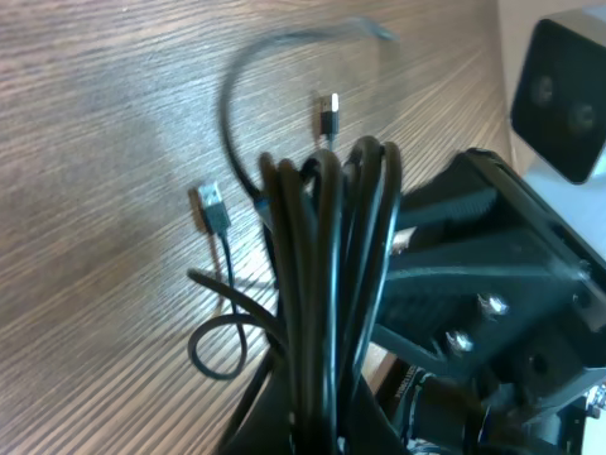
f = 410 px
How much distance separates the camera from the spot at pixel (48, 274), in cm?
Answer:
Looks like 18.1 cm.
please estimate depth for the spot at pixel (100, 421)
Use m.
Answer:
The camera is 0.201 m from the spot at pixel (100, 421).
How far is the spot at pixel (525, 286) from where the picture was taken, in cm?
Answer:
12.3 cm.
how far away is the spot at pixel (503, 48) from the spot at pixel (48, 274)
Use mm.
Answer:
Straight line: 728 mm.
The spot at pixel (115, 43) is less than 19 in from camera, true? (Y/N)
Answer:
Y.
